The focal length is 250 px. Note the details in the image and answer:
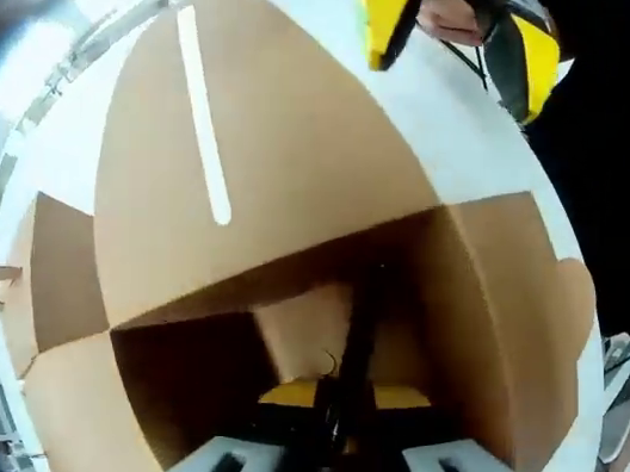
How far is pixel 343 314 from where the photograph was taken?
0.125m

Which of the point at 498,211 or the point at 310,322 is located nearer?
the point at 498,211

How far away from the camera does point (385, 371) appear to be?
0.113 metres

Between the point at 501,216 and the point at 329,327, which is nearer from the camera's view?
the point at 501,216

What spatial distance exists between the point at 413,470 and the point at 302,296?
0.099 m

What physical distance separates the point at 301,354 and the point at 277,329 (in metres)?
0.018

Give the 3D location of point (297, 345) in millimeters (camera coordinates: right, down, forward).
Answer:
(-10, 57, 123)

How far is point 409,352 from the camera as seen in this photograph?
114 millimetres

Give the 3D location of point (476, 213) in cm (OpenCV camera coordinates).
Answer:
(3.9, -0.7, 5.2)

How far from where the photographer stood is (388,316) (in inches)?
4.72

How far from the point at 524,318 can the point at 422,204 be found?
4.0 cm

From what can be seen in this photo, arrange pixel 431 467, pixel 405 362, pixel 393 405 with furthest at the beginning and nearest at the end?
pixel 405 362, pixel 393 405, pixel 431 467

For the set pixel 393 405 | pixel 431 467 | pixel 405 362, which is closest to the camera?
pixel 431 467

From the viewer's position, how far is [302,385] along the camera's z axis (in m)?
0.095

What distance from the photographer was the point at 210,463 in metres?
0.042

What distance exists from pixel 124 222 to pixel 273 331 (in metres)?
0.095

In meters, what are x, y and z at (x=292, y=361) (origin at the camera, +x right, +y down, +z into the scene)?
(-0.013, 0.066, 0.121)

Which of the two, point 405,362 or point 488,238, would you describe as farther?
point 405,362

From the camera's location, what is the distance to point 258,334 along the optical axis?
0.126 meters

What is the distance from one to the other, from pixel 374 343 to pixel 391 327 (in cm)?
1.4

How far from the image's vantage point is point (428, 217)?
60 mm

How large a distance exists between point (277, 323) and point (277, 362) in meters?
0.022

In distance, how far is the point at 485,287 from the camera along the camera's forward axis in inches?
1.85
